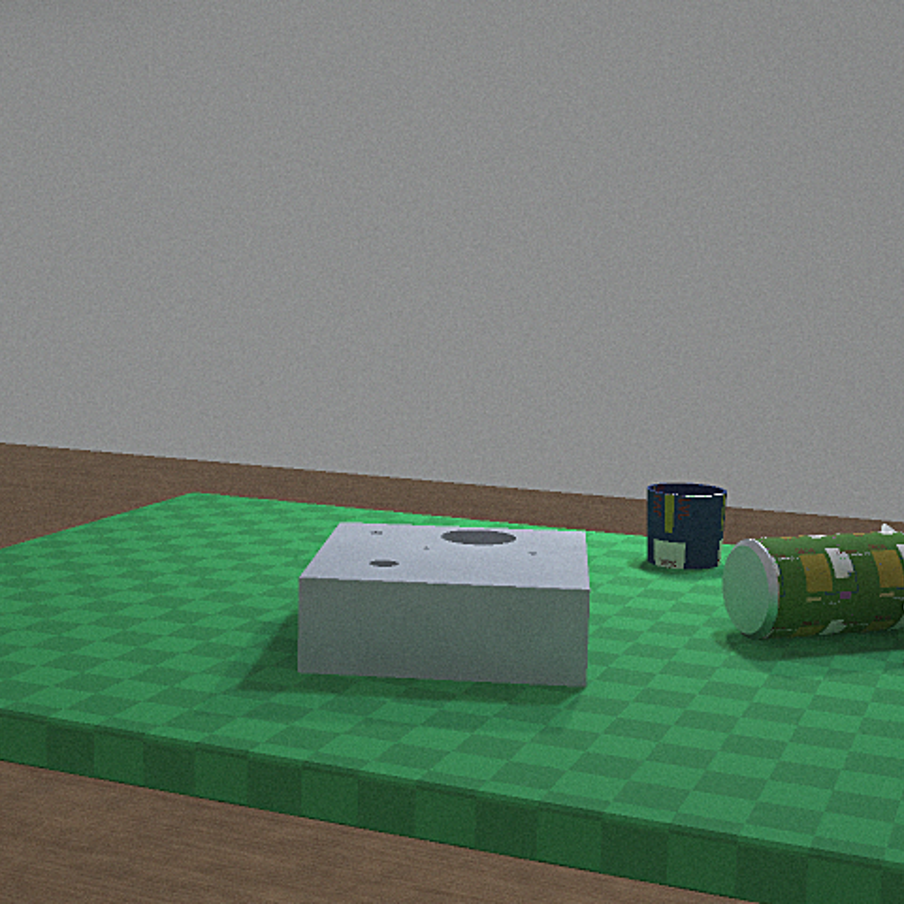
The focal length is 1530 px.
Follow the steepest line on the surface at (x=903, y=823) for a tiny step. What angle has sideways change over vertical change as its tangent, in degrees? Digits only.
90

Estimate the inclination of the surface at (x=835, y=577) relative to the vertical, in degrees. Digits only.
23

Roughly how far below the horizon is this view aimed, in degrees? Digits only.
8

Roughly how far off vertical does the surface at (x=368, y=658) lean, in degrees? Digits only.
0

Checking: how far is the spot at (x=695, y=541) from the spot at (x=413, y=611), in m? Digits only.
0.382

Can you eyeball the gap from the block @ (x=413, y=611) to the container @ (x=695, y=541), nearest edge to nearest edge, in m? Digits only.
0.173

